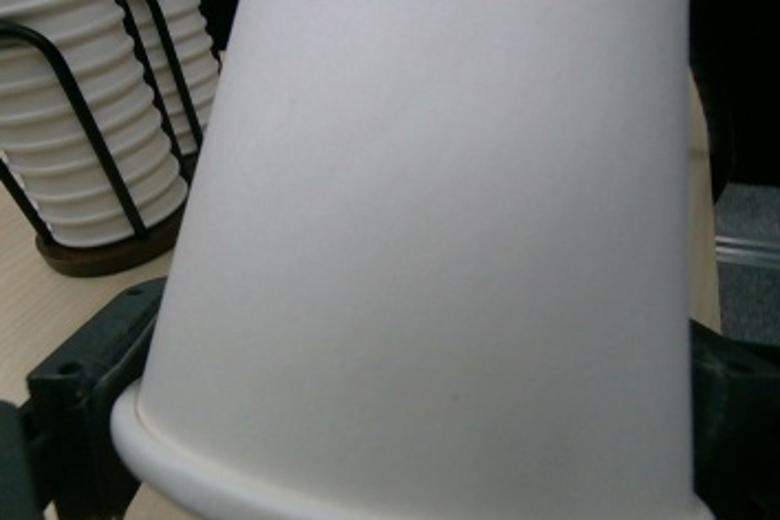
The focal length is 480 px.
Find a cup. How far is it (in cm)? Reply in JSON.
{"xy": [441, 252], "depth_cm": 5.3}
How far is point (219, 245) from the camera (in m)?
0.06
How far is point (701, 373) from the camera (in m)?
0.07
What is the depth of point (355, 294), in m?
0.06
